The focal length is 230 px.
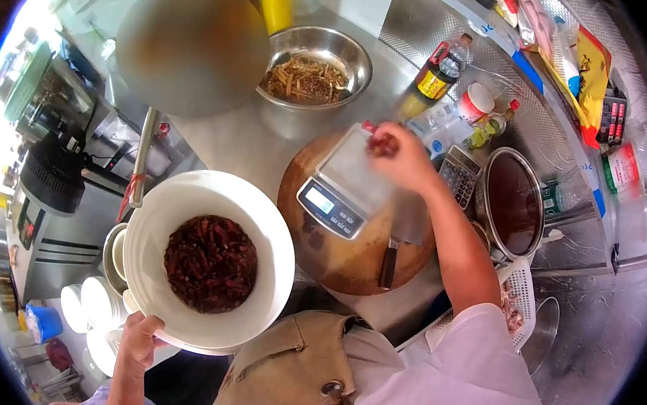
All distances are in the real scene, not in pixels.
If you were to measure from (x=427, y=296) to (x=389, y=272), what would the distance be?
194 millimetres

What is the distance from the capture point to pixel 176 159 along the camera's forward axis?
1.155 metres

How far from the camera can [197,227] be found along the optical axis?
601 millimetres

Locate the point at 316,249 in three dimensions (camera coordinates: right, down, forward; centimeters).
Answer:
(-1.6, 10.7, 51.8)

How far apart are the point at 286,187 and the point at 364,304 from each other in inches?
14.32

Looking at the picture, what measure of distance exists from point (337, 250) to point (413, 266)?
0.191 meters

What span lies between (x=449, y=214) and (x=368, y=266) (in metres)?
0.251

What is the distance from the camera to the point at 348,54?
0.598m

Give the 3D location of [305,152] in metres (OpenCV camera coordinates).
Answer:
(-0.045, -0.122, 0.554)

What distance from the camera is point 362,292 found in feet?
1.653

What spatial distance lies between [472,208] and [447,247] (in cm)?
41.8

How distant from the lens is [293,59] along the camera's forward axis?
65.5cm

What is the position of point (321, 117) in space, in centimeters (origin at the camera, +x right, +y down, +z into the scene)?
(-0.6, -26.9, 70.4)

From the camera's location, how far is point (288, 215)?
21.31 inches

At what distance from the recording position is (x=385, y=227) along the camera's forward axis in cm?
53.9

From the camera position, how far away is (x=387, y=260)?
20.10 inches

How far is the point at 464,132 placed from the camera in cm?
65.6
